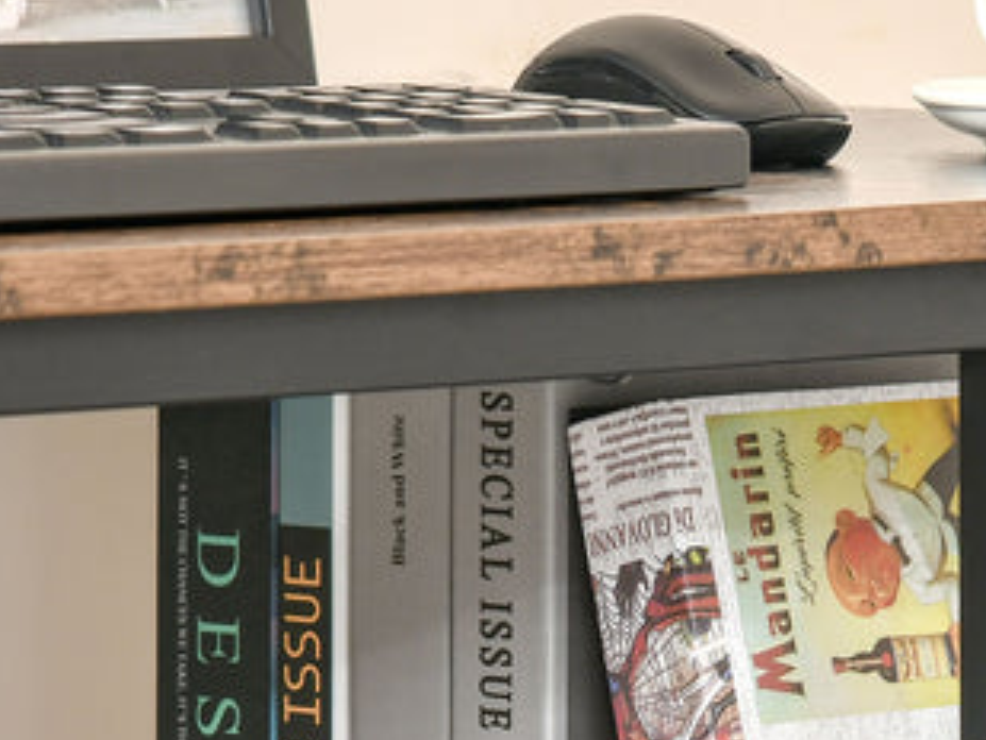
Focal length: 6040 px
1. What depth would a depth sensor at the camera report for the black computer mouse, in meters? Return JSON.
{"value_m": 1.78}
